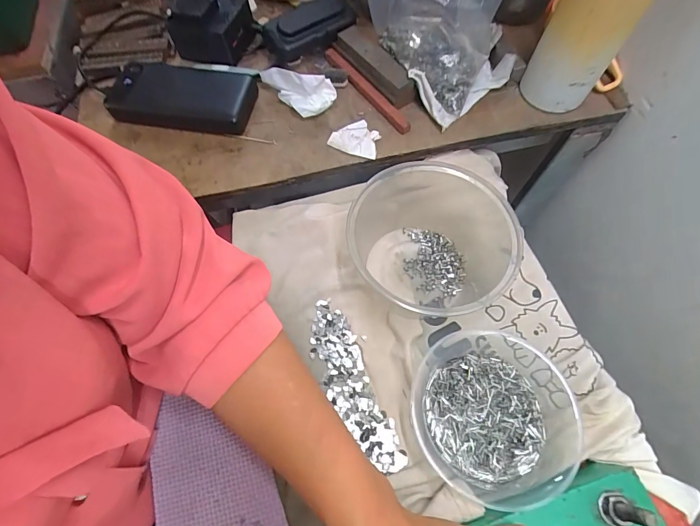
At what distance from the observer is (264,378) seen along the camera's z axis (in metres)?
0.233

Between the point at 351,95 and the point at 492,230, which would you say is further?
the point at 351,95

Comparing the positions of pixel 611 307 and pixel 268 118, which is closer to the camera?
pixel 268 118

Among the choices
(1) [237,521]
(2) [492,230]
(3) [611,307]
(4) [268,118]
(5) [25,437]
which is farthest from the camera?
(3) [611,307]

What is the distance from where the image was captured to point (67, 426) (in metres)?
0.183

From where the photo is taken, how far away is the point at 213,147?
409 mm

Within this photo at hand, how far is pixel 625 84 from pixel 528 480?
0.425 metres

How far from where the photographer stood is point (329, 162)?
40.4 cm

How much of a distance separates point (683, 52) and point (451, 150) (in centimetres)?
21.1

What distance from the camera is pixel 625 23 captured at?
32.2 centimetres

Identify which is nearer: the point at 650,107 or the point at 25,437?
the point at 25,437

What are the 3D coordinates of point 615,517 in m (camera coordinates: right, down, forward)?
(0.172, 0.165, 0.251)

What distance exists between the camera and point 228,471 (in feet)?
1.022

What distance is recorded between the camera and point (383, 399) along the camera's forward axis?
0.326m

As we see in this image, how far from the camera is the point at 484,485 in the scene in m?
0.283

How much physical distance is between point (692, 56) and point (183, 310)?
0.464 meters

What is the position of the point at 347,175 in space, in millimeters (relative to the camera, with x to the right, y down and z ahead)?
(-3, -96, 415)

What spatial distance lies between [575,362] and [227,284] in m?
0.307

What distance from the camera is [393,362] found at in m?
0.340

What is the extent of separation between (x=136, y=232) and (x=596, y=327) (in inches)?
23.54

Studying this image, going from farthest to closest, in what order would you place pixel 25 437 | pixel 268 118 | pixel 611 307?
1. pixel 611 307
2. pixel 268 118
3. pixel 25 437

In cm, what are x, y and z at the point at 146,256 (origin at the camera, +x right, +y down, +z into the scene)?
(-11.3, -0.4, 21.0)

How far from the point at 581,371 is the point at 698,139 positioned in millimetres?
261
